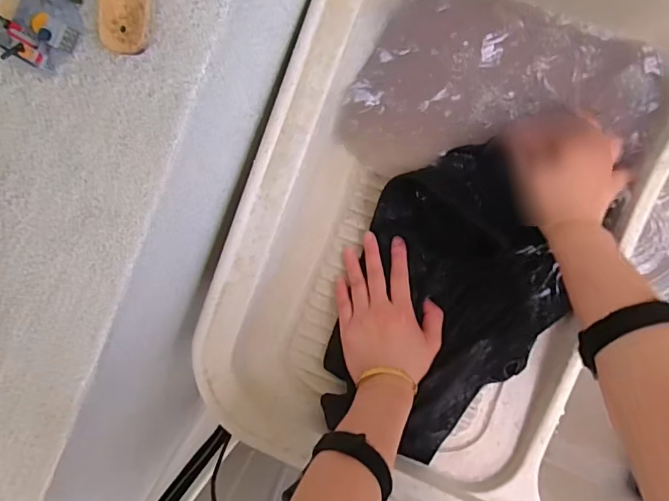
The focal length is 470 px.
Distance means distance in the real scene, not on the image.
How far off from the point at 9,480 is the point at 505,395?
1.506ft

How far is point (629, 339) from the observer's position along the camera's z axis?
13.74 inches

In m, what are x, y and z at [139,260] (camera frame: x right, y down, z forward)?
(-0.144, 0.007, 0.343)

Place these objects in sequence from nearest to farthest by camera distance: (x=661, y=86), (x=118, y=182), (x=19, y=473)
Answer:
1. (x=118, y=182)
2. (x=19, y=473)
3. (x=661, y=86)

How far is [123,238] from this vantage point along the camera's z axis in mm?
333

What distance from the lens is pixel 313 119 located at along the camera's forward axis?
443mm

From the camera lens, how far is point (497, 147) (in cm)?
48.4

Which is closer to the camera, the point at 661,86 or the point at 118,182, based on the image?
the point at 118,182

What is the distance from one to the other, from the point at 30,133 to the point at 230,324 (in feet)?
0.799

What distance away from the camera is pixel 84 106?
0.323 m

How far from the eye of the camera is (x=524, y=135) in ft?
1.570

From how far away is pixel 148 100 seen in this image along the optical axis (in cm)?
32.1

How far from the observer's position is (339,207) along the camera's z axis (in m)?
0.530

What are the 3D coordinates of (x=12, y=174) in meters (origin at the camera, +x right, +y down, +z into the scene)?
(-0.235, -0.055, 0.334)

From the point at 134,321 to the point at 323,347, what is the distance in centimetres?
20.3

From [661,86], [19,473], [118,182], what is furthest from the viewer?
[661,86]

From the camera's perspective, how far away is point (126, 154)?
1.071ft

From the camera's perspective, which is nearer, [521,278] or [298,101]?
[298,101]

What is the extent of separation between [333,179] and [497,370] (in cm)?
26.5

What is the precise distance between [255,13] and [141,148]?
0.131m

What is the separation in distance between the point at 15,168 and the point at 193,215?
136 mm

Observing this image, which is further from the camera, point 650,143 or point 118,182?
point 650,143

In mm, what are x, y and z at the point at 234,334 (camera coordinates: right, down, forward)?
(-102, 85, 478)
